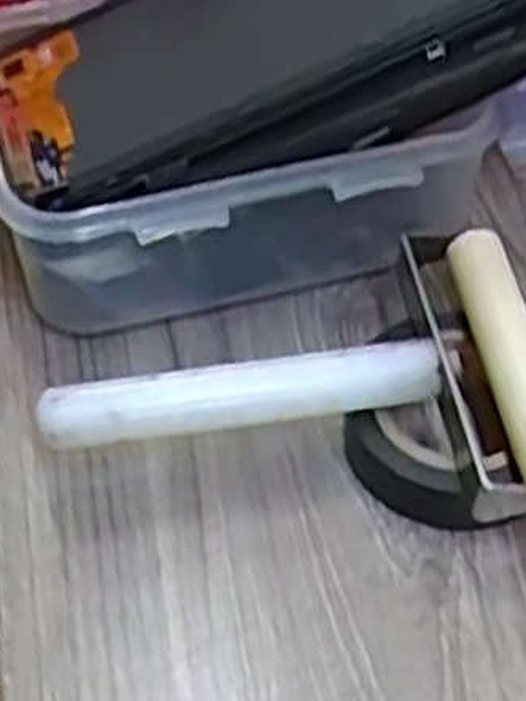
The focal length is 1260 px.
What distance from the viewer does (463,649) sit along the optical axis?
11.51 inches

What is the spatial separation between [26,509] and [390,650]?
0.098 meters

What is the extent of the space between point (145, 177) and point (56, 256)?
33 mm

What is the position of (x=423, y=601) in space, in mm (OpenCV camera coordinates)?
(39, 61, 301)

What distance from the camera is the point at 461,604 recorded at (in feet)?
0.984

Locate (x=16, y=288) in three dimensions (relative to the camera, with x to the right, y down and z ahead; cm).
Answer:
(-6.8, -1.7, 35.4)

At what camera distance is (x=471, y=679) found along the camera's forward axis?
286mm

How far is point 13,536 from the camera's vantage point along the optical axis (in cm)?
30.7

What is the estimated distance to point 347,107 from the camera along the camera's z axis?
31.9 cm

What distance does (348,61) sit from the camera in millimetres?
313

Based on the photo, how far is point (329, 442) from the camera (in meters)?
0.330

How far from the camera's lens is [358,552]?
1.011 ft

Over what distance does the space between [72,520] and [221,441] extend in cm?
4.3

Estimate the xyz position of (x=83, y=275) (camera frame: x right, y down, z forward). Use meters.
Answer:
(-0.048, -0.019, 0.337)

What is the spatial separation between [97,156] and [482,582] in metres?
0.144

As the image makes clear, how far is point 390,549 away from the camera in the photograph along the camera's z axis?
1.013 ft

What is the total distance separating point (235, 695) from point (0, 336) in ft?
0.419

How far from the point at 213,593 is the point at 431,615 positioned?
2.09 inches
